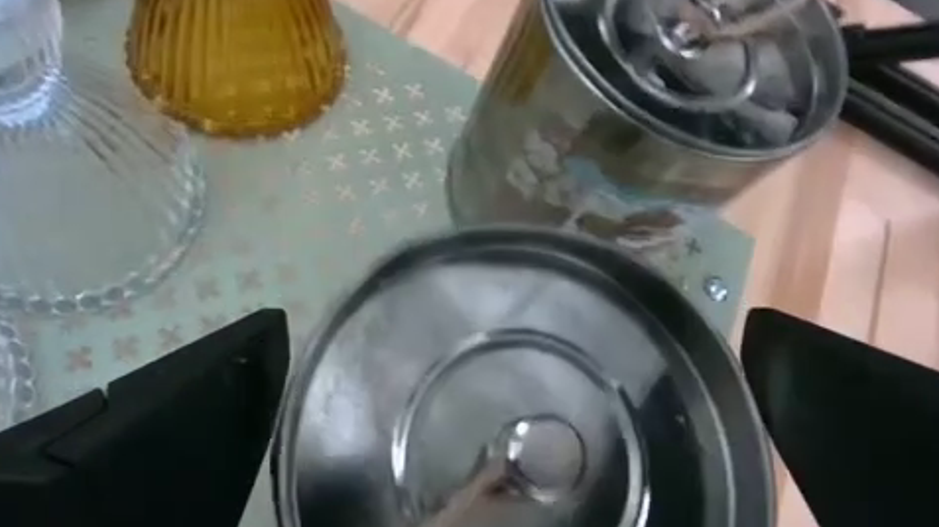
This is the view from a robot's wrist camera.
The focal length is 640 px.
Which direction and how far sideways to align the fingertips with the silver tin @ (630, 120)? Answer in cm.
right 2.6 centimeters
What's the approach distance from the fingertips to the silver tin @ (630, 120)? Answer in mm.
about 43 millimeters
